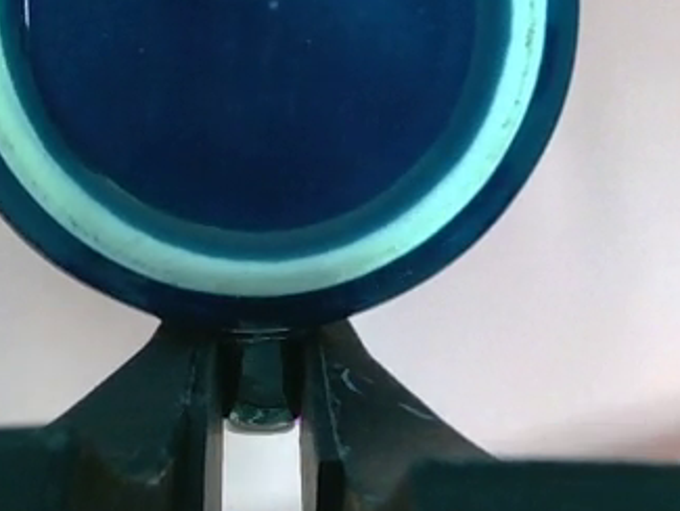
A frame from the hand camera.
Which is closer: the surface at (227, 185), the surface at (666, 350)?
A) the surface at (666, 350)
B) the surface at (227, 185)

B

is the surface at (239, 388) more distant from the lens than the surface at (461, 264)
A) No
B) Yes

A

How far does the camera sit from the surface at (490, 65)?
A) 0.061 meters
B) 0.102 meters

B

